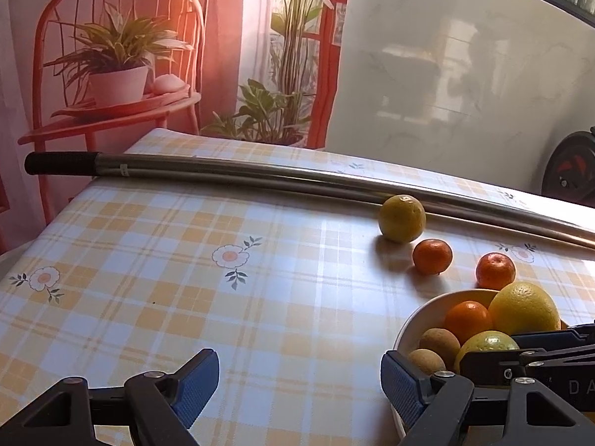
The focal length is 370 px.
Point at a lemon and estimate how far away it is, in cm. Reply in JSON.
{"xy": [402, 217], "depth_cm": 32.8}
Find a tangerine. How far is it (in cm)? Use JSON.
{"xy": [468, 317], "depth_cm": 23.7}
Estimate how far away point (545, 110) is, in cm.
122.2
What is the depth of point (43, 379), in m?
0.20
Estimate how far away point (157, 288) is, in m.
0.27
